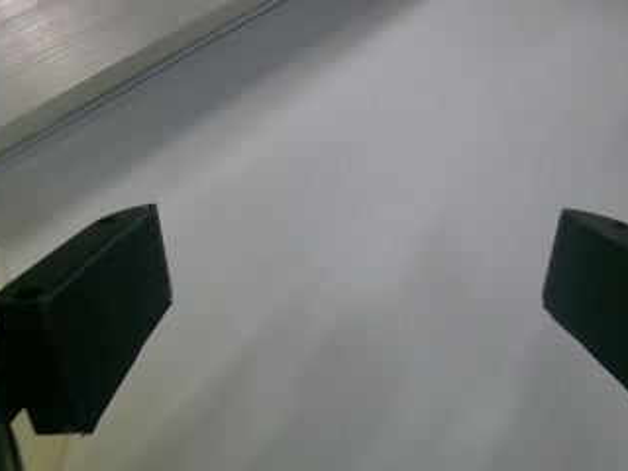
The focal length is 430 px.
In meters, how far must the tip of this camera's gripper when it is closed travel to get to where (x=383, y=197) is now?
0.056

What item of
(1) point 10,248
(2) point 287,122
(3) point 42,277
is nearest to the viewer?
(3) point 42,277

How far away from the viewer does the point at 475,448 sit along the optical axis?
0.118 m

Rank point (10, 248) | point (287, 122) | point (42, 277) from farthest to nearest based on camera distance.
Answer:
point (287, 122) → point (10, 248) → point (42, 277)

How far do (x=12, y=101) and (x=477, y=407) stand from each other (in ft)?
0.676

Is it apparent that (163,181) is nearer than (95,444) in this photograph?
No

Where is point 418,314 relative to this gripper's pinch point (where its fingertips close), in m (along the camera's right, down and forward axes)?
(0.021, 0.024, 0.028)

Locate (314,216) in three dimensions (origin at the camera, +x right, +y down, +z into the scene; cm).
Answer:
(0.1, -0.7, 16.0)

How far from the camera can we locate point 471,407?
0.407 ft

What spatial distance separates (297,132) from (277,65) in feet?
0.145

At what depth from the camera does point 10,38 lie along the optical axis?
0.642 feet

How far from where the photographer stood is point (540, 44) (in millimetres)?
206

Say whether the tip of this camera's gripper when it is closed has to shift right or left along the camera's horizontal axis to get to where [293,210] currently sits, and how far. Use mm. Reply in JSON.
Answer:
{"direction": "left", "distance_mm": 21}

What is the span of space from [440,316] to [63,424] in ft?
0.351

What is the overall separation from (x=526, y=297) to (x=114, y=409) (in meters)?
0.135

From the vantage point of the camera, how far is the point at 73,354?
0.226 feet

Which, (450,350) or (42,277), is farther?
(450,350)

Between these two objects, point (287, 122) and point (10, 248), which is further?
point (287, 122)

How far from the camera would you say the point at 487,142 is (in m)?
0.176

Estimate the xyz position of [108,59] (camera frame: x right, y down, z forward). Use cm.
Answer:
(-8.8, -7.6, 18.5)

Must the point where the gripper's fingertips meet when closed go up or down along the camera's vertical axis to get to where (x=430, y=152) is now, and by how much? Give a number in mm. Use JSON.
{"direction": "up", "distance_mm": 36}

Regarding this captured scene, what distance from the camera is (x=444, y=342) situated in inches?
5.28

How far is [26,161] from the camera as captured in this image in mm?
178

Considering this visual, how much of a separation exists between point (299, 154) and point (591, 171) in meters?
0.118

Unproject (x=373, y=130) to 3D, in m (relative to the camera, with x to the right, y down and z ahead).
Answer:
(0.026, -0.045, 0.181)

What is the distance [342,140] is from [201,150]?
59 millimetres

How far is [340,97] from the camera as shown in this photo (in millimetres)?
191
